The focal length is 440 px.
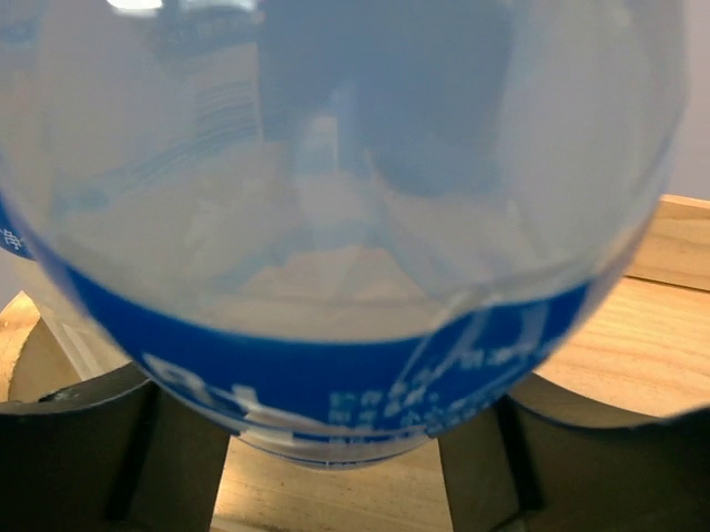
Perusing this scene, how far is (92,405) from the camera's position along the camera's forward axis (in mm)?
66

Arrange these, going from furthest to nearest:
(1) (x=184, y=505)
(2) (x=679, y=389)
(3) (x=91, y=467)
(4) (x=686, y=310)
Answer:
1. (4) (x=686, y=310)
2. (2) (x=679, y=389)
3. (1) (x=184, y=505)
4. (3) (x=91, y=467)

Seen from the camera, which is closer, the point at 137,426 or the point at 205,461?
the point at 137,426

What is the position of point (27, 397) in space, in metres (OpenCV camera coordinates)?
(-0.108, 0.043, 0.142)

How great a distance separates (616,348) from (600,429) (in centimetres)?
20.3

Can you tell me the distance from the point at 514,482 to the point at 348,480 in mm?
110

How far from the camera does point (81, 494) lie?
0.207 feet

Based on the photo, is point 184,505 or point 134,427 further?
point 184,505

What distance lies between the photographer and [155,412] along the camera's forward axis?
0.08m

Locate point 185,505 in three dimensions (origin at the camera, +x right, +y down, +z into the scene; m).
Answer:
(-0.038, 0.053, 0.097)

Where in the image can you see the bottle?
(334,222)

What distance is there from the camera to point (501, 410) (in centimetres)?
7.6

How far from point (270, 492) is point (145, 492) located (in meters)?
0.09

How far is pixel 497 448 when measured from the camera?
76mm

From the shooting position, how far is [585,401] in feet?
0.25

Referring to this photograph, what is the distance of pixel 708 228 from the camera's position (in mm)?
224

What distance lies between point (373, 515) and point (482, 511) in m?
0.08

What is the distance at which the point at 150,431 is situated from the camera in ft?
0.26
